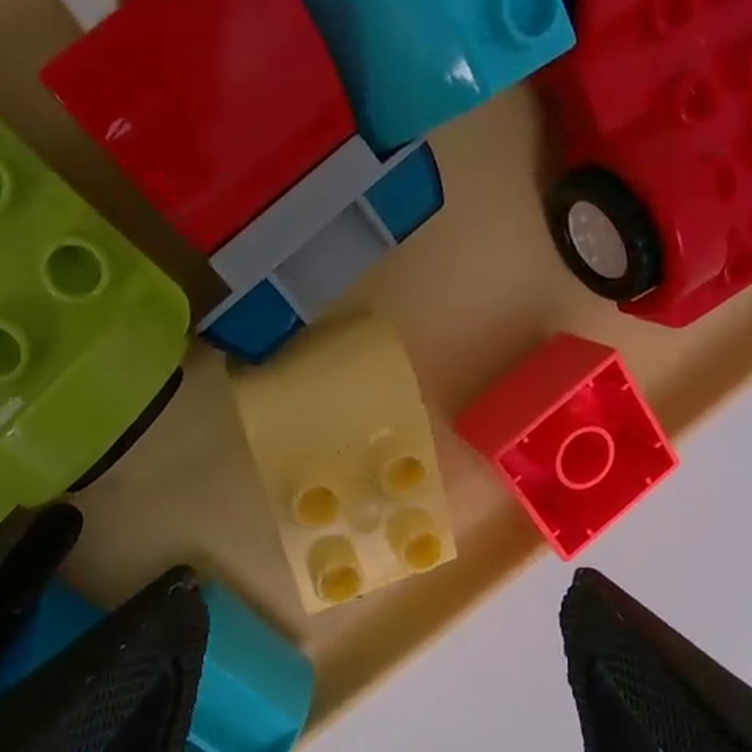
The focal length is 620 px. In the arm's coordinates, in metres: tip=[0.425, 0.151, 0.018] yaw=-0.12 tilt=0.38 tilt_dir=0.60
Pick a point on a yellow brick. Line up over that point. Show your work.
Yellow brick: at (336, 420)
Spot straight below the gripper: (350, 544)
Offset right in the image: about -0.002 m
Offset up in the image: about 0.024 m
Image right, in the arm's axes = (cos(yaw), sin(yaw)) = (cos(-0.12), sin(-0.12)) = (0.993, -0.120)
Image up, in the arm's axes = (-sin(yaw), cos(yaw)) = (0.120, 0.993)
Move = offset right * image right + offset up * image up = -0.002 * (0.993, -0.120) + 0.024 * (0.120, 0.993) = (0.001, 0.024) m
Goal = tip + move = (0.425, 0.151) + (0.001, 0.024) = (0.426, 0.175) m
Distance to move = sqrt(0.001^2 + 0.024^2) = 0.024 m
Lined up before the move (within 0.02 m)? 0.024 >= 0.02, so no
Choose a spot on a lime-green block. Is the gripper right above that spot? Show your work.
Lime-green block: at (21, 330)
Spot straight below the gripper: (350, 544)
Offset right in the image: about -0.048 m
Offset up in the image: about 0.043 m
Image right, in the arm's axes = (cos(yaw), sin(yaw)) = (cos(-0.12), sin(-0.12)) = (0.993, -0.120)
Image up, in the arm's axes = (-sin(yaw), cos(yaw)) = (0.120, 0.993)
Move = offset right * image right + offset up * image up = -0.048 * (0.993, -0.120) + 0.043 * (0.120, 0.993) = (-0.043, 0.048) m
Goal = tip + move = (0.425, 0.151) + (-0.043, 0.048) = (0.382, 0.199) m
Distance to move = sqrt((-0.043)^2 + 0.048^2) = 0.064 m
Lined up (within 0.02 m)? 0.064 >= 0.02, so no
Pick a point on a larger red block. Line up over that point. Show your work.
Larger red block: at (213, 96)
Spot straight below the gripper: (350, 544)
Offset right in the image: about -0.021 m
Offset up in the image: about 0.073 m
Image right, in the arm's axes = (cos(yaw), sin(yaw)) = (cos(-0.12), sin(-0.12)) = (0.993, -0.120)
Image up, in the arm's axes = (-sin(yaw), cos(yaw)) = (0.120, 0.993)
Move = offset right * image right + offset up * image up = -0.021 * (0.993, -0.120) + 0.073 * (0.120, 0.993) = (-0.012, 0.075) m
Goal = tip + move = (0.425, 0.151) + (-0.012, 0.075) = (0.413, 0.226) m
Distance to move = sqrt((-0.012)^2 + 0.075^2) = 0.076 m
Lined up before the move (within 0.02 m)? 0.076 >= 0.02, so no
